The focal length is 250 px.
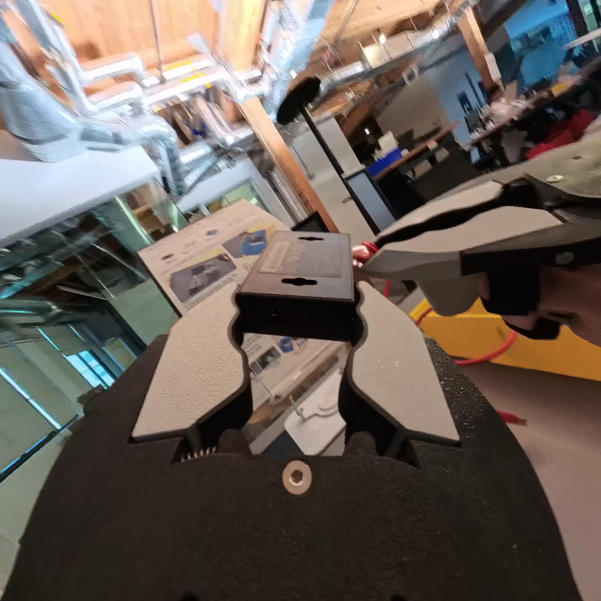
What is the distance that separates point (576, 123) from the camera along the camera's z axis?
349.7 centimetres

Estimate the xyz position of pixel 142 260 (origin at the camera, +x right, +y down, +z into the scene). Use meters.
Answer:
(-0.337, -0.086, 0.536)

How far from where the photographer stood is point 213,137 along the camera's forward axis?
328.3 centimetres

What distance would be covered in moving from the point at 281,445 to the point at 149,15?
3.639 m

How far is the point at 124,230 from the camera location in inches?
160.01

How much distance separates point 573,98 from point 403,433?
6.179 m

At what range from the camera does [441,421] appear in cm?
6.4

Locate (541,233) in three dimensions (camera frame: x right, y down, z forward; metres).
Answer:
(0.106, -0.030, 0.111)

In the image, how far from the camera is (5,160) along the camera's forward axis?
6.804ft

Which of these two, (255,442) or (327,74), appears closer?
(255,442)

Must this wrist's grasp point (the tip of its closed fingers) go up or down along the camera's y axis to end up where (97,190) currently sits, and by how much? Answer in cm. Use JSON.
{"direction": "up", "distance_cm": 99.4}

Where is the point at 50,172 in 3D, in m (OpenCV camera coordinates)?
(-2.162, -1.110, 2.183)

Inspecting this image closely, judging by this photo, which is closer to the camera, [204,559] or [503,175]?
[204,559]

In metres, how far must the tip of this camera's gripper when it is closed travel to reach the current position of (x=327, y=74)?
4.923

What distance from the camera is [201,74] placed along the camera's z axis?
8.044 feet

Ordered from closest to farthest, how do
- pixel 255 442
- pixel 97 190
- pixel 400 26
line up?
pixel 255 442 < pixel 97 190 < pixel 400 26

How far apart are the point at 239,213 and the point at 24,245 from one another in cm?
356.6

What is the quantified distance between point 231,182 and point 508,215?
4.545 m

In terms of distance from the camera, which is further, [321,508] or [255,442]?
[255,442]

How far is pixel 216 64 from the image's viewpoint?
2603 millimetres

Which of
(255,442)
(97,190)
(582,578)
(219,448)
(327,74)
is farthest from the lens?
(327,74)

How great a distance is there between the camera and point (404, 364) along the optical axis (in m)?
0.080

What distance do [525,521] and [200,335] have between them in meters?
0.093

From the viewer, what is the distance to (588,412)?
0.918ft

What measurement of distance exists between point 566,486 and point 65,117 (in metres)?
3.117

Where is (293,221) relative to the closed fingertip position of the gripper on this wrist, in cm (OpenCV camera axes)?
(-14.3, -154.5, 479.1)

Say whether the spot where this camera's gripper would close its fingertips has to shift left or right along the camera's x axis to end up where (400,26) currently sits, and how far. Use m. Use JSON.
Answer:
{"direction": "right", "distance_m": 1.757}
